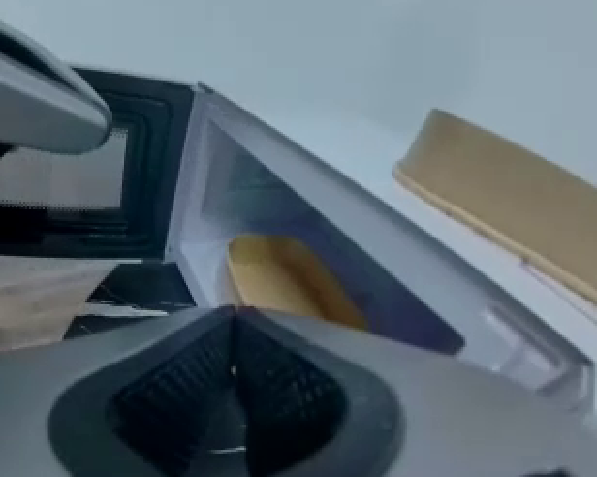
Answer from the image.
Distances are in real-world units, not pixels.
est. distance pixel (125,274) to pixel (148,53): 953 millimeters.
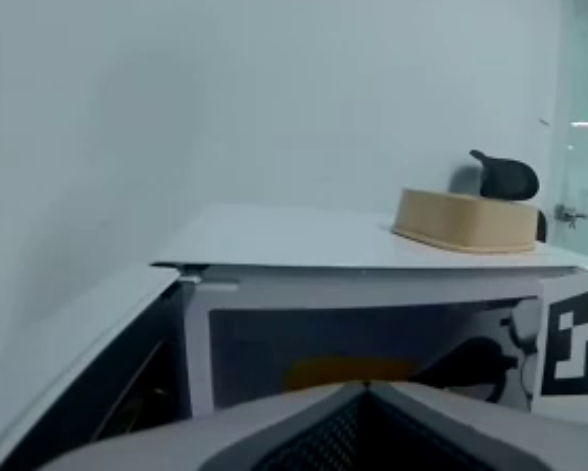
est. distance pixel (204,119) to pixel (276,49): 249 millimeters.
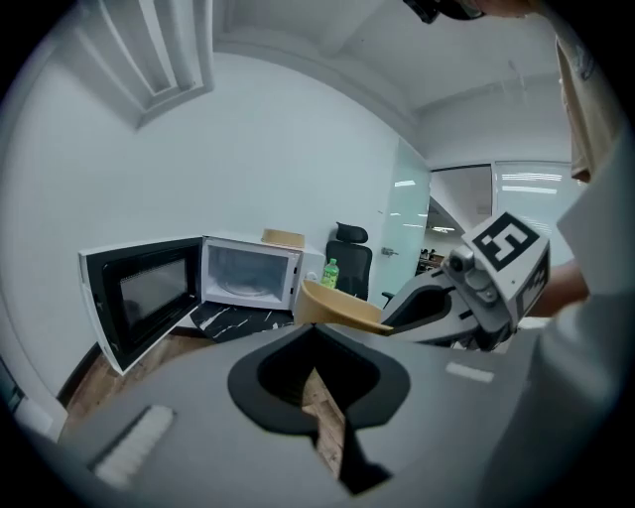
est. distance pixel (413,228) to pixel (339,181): 1176 millimeters.
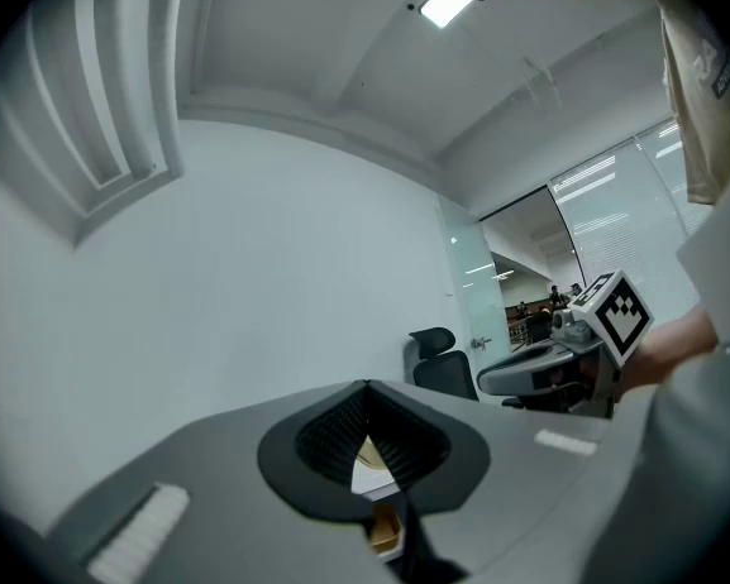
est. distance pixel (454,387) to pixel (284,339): 950 millimeters.
